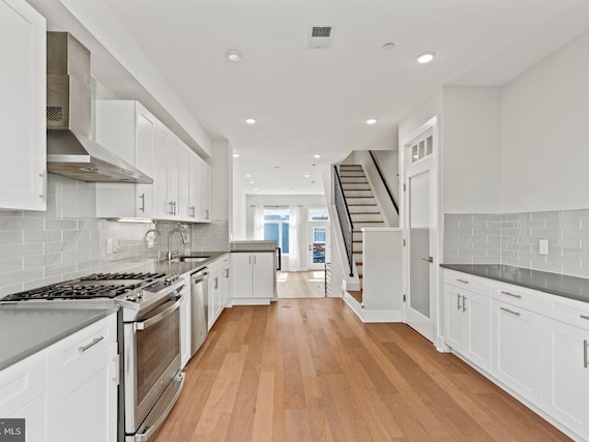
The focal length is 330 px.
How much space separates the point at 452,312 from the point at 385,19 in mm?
2690

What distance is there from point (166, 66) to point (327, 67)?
1455mm

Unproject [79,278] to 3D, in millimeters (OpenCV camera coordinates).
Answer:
(-1581, 425, 2336)

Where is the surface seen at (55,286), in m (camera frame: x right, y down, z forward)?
(-1.52, 0.41, 2.02)

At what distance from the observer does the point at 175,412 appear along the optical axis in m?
2.32

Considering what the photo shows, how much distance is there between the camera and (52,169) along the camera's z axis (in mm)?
1950

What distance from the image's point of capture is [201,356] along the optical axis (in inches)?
131

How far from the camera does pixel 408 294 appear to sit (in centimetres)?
446

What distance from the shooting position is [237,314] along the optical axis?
502 centimetres

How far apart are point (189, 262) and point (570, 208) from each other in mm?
3697

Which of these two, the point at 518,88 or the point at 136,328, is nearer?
the point at 136,328

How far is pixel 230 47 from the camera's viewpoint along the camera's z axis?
2596 mm

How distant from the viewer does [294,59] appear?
2810mm

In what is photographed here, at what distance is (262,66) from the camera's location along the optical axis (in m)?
2.93

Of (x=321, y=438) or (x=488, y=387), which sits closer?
(x=321, y=438)

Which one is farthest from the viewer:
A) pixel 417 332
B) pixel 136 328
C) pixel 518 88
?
pixel 417 332

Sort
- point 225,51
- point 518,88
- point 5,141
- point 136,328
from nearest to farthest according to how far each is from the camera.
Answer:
point 5,141 < point 136,328 < point 225,51 < point 518,88

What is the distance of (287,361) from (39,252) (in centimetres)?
230

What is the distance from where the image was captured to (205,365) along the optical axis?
3102mm

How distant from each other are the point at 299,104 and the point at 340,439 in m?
3.28

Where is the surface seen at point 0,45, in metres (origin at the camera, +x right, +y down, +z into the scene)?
(-1.26, -0.75, 1.35)

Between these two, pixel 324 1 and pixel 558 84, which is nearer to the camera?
pixel 324 1

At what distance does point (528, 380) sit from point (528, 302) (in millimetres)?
544
